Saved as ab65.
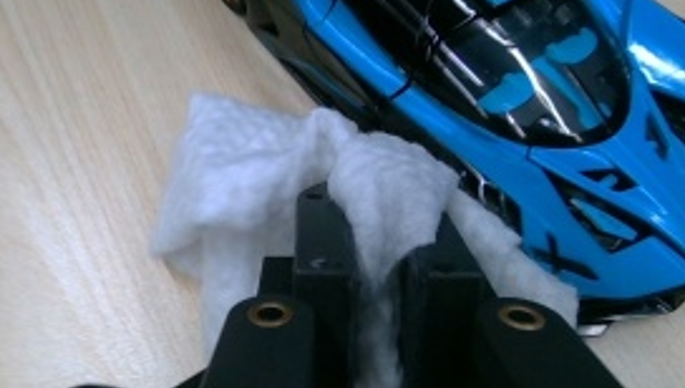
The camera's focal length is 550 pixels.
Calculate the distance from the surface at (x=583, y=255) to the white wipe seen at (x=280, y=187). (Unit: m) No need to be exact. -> 0.06m
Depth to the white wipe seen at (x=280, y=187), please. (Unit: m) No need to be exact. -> 0.08m
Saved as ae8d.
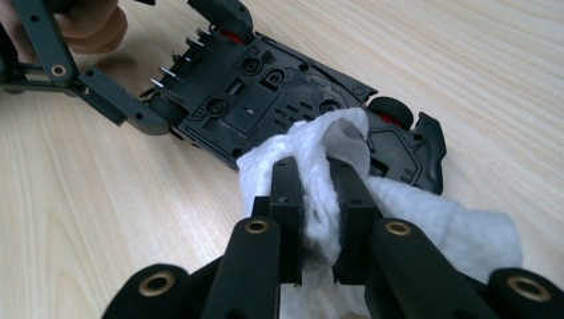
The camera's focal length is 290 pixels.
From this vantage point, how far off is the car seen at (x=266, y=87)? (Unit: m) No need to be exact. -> 0.14m
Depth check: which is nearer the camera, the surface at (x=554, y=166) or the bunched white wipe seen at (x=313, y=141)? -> the bunched white wipe seen at (x=313, y=141)
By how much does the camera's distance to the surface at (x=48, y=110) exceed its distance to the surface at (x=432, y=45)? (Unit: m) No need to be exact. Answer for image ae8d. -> 0.06m
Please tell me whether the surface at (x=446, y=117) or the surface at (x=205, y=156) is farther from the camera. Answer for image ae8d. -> the surface at (x=205, y=156)
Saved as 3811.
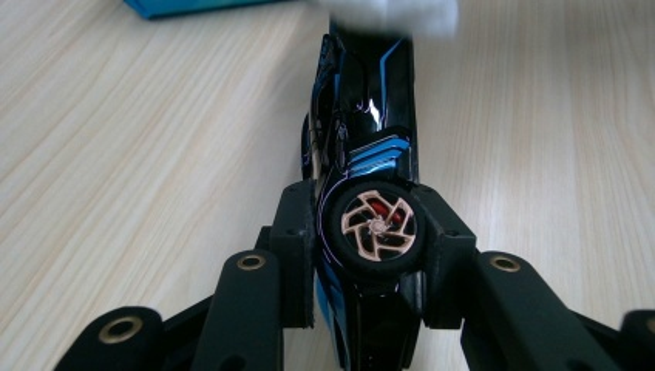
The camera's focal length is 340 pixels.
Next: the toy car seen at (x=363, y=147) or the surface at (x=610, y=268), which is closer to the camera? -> the toy car seen at (x=363, y=147)
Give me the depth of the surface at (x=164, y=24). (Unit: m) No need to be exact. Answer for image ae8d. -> 0.25m
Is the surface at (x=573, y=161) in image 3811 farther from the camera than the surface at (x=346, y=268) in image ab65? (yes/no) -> yes
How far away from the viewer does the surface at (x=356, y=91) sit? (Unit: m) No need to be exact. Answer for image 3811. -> 0.10m
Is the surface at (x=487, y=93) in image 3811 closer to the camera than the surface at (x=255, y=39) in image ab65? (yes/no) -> no
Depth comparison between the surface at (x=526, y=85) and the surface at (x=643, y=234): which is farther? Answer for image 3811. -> the surface at (x=526, y=85)
